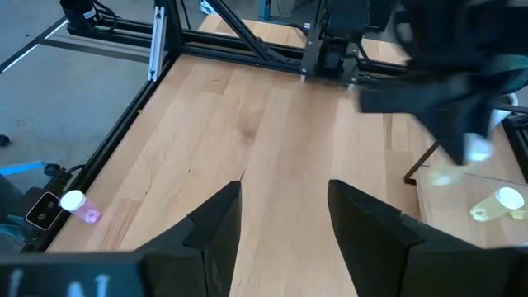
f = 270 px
Measured along the approach axis, the fingertips are short of the white ribbed cap at (74, 198) by 21.1 centimeters.
Aligning the TCP with the white ribbed cap at (74, 198) requires a shift to the left.
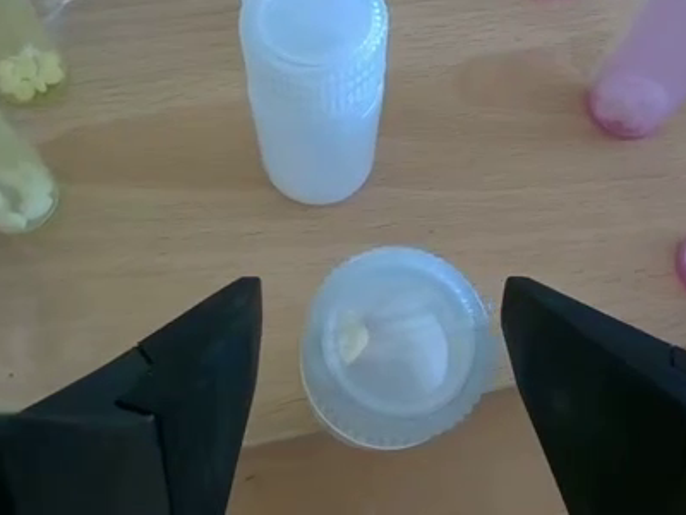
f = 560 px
Measured along the approach axis, the fingertips are short of the small white cylindrical bottle at (314, 14) by 2.6 centimeters.
Aligning the TCP with the small white cylindrical bottle at (314, 14) requires a shift to the left.
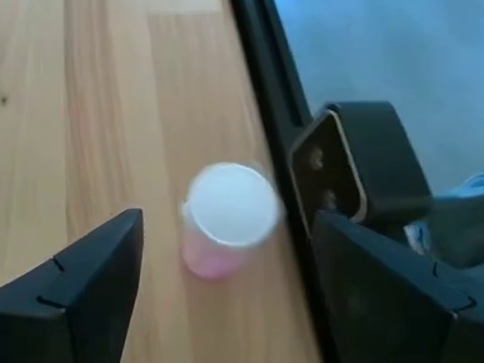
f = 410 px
Measured along the approach axis, the fingertips are short of the white cap at (233, 199) by 1.6 centimeters.
